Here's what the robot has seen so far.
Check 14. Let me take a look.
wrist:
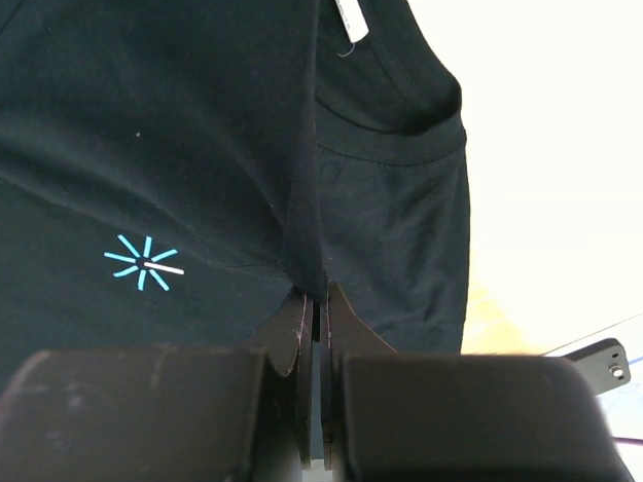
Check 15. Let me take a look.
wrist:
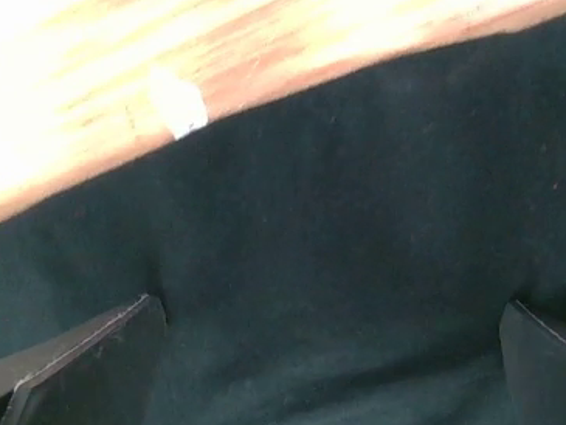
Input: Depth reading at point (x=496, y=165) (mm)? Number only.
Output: 127
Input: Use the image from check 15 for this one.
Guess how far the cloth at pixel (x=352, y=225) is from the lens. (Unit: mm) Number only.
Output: 136
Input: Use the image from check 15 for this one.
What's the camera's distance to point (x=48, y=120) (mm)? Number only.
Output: 143
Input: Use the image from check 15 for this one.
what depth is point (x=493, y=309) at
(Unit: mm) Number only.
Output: 139
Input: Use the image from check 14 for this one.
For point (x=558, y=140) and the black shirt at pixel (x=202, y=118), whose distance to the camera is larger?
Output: point (x=558, y=140)
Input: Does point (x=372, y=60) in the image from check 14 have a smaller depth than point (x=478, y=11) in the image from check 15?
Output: Nope.
